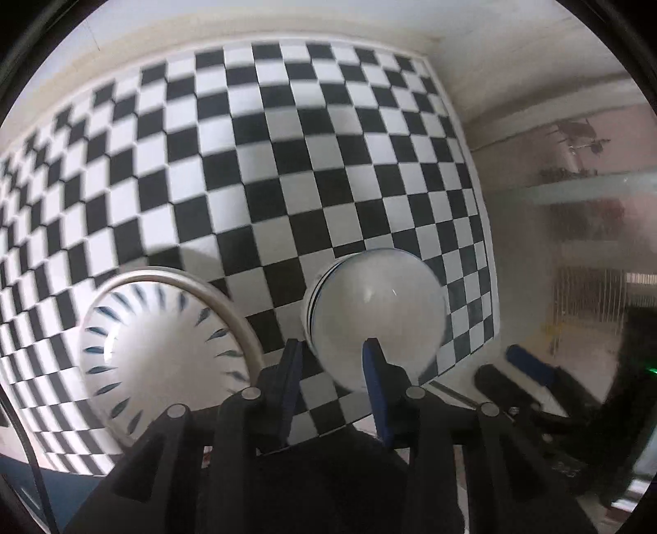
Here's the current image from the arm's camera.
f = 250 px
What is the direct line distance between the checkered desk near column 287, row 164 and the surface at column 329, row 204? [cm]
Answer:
6.3 cm.
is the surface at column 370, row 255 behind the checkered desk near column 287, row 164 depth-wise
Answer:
No.
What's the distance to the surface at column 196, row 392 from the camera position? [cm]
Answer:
20.4 cm.
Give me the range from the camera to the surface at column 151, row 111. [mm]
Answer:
182 mm.
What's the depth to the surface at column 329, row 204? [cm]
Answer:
26.2 cm.
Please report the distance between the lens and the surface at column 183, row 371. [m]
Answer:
0.201 m.
